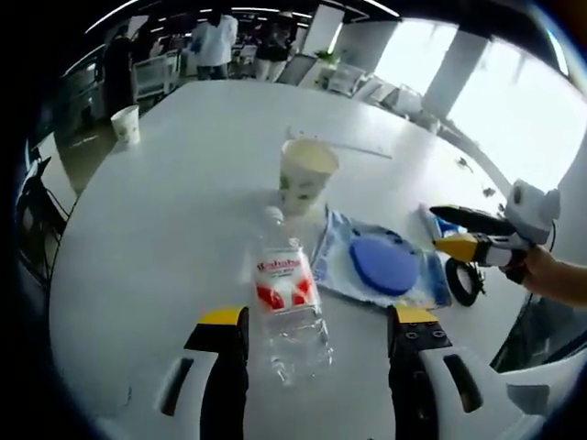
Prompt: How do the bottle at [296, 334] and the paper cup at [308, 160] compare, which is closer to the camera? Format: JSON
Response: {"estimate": "bottle"}

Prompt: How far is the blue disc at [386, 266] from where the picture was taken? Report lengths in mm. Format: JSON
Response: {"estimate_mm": 239}

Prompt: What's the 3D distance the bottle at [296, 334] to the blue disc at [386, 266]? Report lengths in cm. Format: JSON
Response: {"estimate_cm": 15.8}

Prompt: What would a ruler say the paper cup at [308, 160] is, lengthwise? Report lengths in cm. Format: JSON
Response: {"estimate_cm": 9.4}

